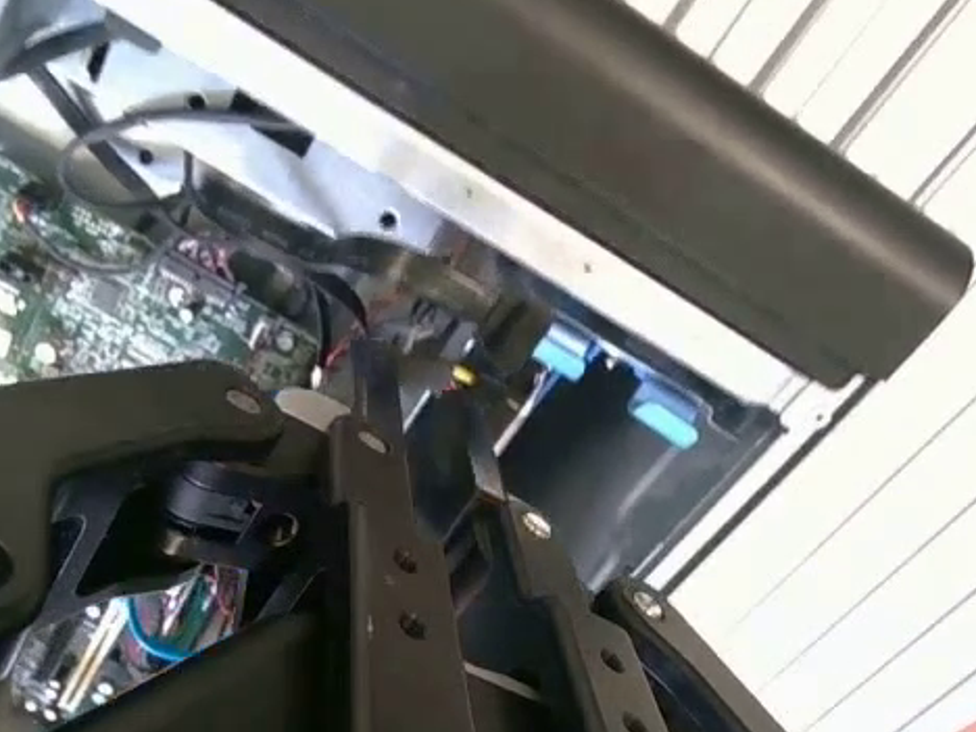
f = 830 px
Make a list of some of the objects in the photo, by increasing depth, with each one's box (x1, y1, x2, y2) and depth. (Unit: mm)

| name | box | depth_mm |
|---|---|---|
| black cable | [2, 21, 115, 77] | 204 |
| black cable | [56, 106, 298, 211] | 226 |
| black cable | [27, 65, 150, 198] | 312 |
| black cable | [19, 213, 158, 275] | 327 |

